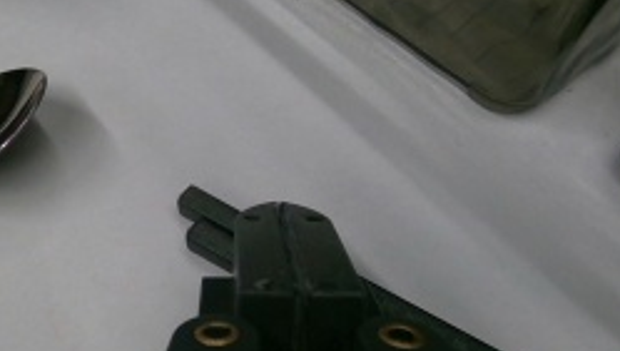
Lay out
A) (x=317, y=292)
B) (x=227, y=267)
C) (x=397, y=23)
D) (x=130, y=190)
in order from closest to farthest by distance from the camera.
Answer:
(x=317, y=292) → (x=227, y=267) → (x=130, y=190) → (x=397, y=23)

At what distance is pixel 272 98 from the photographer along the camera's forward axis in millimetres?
146

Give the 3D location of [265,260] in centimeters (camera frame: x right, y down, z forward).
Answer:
(-0.7, 1.2, 7.9)

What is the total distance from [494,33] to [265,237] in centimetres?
7.9

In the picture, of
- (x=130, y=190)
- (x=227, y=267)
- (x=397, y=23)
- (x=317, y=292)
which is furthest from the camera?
(x=397, y=23)

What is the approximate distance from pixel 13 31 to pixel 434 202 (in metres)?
0.133

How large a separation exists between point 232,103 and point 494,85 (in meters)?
0.065

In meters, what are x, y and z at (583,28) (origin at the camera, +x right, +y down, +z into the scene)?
(0.057, -0.031, 0.127)

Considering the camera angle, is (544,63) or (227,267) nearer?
(227,267)

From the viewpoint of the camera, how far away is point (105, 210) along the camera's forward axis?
0.124m

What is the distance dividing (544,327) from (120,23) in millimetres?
137

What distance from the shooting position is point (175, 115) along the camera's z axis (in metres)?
0.141

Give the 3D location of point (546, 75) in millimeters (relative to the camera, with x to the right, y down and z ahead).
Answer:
(53, -23, 136)

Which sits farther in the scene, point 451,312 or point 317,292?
point 451,312

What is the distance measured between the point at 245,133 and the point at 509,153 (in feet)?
0.209

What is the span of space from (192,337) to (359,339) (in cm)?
2.1

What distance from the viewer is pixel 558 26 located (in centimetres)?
12.6

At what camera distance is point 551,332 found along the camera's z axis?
0.114 m

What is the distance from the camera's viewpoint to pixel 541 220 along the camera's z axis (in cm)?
12.8

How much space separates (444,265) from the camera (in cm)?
12.1

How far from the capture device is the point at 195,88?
14.7cm

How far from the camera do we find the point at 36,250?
0.117 metres

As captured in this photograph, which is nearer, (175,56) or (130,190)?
(130,190)
